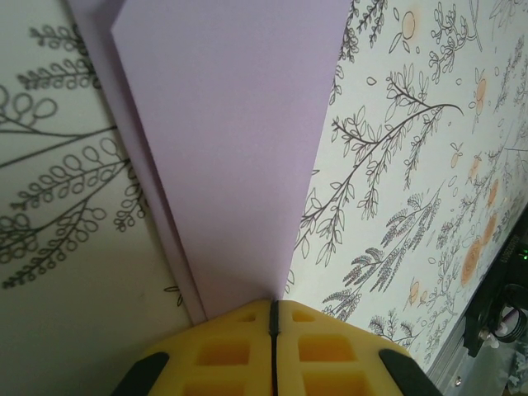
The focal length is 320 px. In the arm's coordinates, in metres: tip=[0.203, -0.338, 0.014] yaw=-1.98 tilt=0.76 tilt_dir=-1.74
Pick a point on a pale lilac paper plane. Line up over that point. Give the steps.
Pale lilac paper plane: pixel (229, 76)
Going straight down, the gripper lands at: (268, 312)
Offset right in the picture ≈ -0.013 m
Offset up in the picture ≈ 0.065 m
Picture right, in the arm's axes = (cos(yaw), sin(yaw)) = (cos(-1.98), sin(-1.98)) = (-0.398, -0.917)
Picture up, in the arm's axes = (-sin(yaw), cos(yaw)) = (0.917, -0.398)
Move = offset right · picture right + offset up · picture up = -0.013 · (-0.398, -0.917) + 0.065 · (0.917, -0.398) = (0.065, -0.014) m
Goal = tip + move = (0.203, -0.338) + (0.065, -0.014) = (0.268, -0.352) m
Distance to move = √(0.065² + (-0.014)²) = 0.066 m
Already lined up (within 0.02 m)? 0.066 ≥ 0.02, so no
